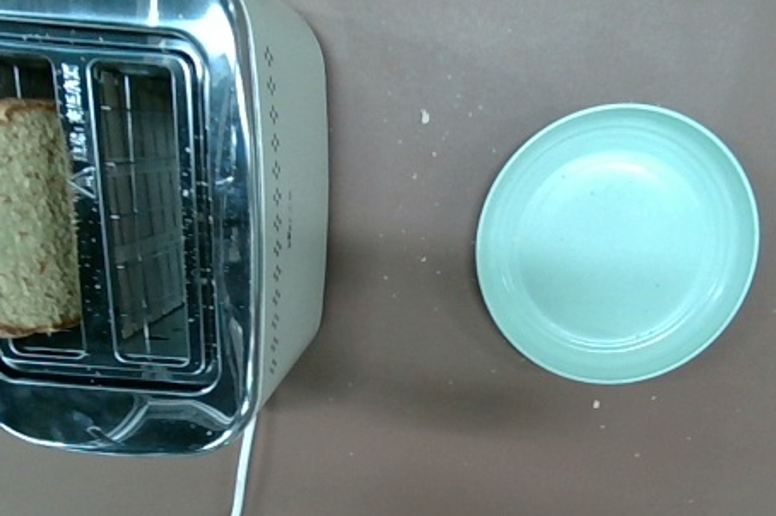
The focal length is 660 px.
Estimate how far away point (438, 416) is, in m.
0.535
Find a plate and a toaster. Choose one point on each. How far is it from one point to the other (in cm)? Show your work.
Plate: at (617, 241), depth ≈ 48.4 cm
Toaster: at (180, 74), depth ≈ 28.4 cm
Difference across the image ≈ 23.9 cm
Depth difference = 48.4 - 28.4 = 20.0 cm
Distance = √(difference across the image² + depth difference²) = √(23.9² + 20.0²) = 31.2 cm
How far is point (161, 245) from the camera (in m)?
0.352
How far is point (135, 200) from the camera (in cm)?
32.9
